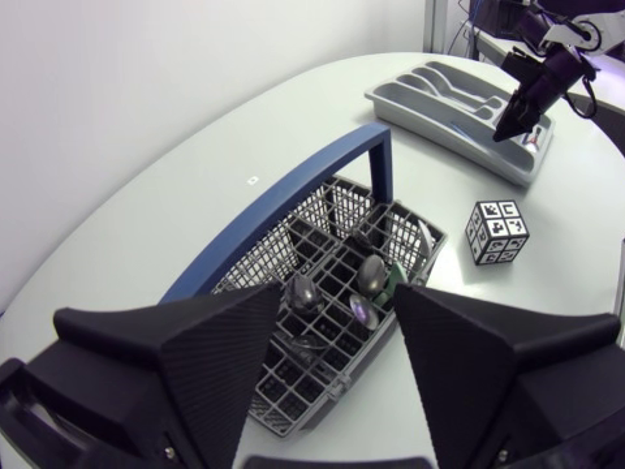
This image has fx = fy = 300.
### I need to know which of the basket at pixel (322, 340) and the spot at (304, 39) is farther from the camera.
spot at (304, 39)

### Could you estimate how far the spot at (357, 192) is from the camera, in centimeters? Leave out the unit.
29.3

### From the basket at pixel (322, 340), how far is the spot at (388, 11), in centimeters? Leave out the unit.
114.9

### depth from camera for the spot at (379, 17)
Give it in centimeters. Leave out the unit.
84.0

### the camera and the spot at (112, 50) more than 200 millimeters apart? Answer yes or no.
Yes

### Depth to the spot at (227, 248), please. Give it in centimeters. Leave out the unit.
14.7

